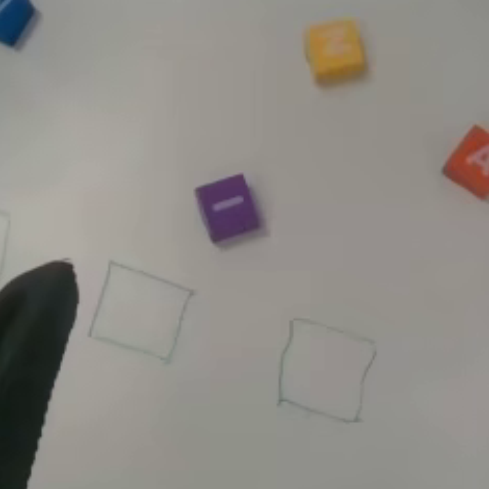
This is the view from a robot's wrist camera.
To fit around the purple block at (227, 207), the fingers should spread 1 inch.
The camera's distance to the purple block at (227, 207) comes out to 15 inches.
